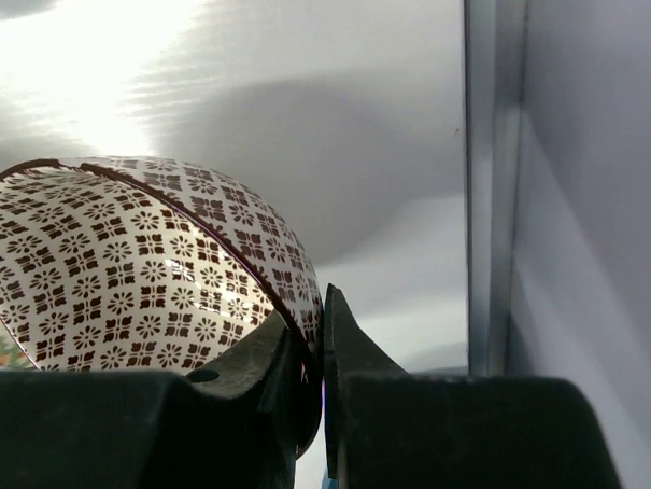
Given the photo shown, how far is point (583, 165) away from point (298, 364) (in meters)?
0.106

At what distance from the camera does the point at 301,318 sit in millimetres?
101

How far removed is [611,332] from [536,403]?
0.402 feet

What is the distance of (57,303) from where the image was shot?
14.9 cm

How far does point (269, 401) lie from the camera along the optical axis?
2.33 inches

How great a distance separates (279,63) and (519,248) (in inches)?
5.08

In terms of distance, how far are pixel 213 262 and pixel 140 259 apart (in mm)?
28

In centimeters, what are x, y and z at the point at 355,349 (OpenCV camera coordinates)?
(0.6, 2.2, 8.9)

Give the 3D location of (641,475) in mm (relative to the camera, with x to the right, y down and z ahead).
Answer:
(94, 69, 123)

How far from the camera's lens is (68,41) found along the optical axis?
149mm

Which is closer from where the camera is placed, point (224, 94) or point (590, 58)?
point (590, 58)

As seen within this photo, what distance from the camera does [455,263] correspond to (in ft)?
0.620

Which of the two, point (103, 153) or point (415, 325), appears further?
point (415, 325)

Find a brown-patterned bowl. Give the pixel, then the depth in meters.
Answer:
(140, 268), 0.162 meters

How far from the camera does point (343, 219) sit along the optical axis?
0.594ft

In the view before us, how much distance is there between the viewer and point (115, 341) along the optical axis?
15.9cm

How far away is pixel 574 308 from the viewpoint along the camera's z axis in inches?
5.98
